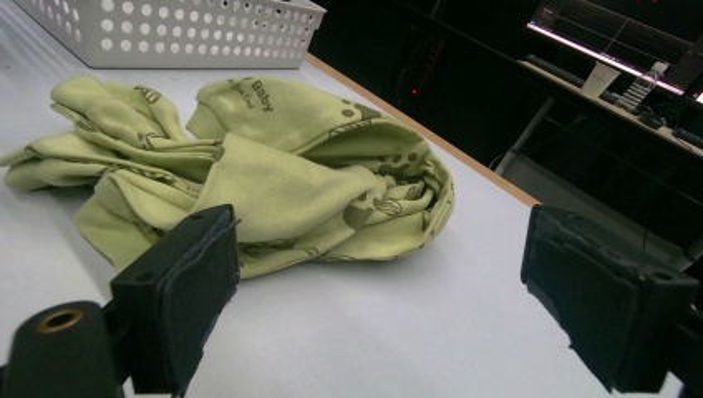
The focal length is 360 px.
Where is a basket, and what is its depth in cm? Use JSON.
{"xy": [120, 33], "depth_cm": 30.2}
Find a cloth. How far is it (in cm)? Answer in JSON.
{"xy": [332, 179], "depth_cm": 20.3}
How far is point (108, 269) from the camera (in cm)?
16.8
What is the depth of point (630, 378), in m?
0.067
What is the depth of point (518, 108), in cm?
174.9
